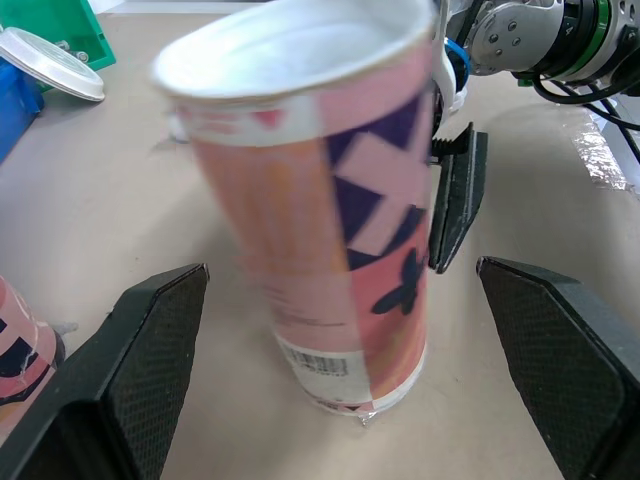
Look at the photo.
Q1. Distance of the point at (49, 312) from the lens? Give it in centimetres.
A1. 22.1 cm.

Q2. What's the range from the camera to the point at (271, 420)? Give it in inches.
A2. 6.6 in.

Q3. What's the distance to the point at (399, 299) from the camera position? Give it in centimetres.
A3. 12.5 cm.

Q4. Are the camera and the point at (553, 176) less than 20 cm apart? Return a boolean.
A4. False

